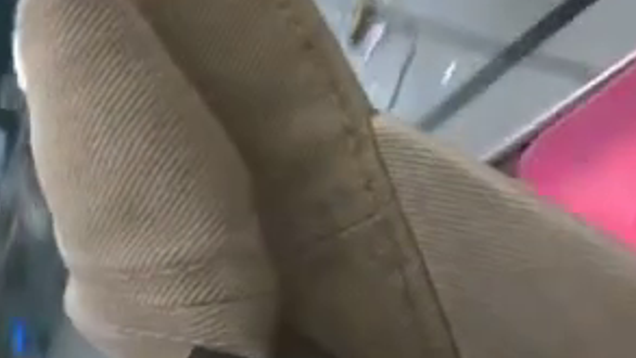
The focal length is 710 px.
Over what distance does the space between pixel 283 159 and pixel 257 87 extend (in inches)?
0.47

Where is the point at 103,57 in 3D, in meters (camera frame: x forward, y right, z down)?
(0.103, -0.032, -0.018)

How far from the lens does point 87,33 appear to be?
103 millimetres

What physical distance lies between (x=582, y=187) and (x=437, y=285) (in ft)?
1.11

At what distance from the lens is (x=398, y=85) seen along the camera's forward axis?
2.27 m

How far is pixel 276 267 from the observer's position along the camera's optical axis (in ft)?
0.36

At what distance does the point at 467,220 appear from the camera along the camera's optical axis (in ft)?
0.38

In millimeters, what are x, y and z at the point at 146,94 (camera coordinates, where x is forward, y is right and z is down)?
(102, -25, -12)

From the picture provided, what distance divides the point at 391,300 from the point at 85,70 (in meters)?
0.06

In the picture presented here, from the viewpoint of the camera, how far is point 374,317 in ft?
0.36

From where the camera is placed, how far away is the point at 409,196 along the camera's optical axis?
0.11 metres

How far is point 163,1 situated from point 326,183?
39 millimetres

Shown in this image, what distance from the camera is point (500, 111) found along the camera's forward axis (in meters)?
1.85

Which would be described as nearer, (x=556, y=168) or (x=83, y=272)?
(x=83, y=272)

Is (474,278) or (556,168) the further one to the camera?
(556,168)

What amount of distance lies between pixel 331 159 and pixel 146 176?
2.8 centimetres

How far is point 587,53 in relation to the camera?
5.424ft

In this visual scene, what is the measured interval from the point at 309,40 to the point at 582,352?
0.07m

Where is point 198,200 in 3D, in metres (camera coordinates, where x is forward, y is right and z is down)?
(0.100, -0.017, 0.003)

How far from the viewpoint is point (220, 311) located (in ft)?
0.32
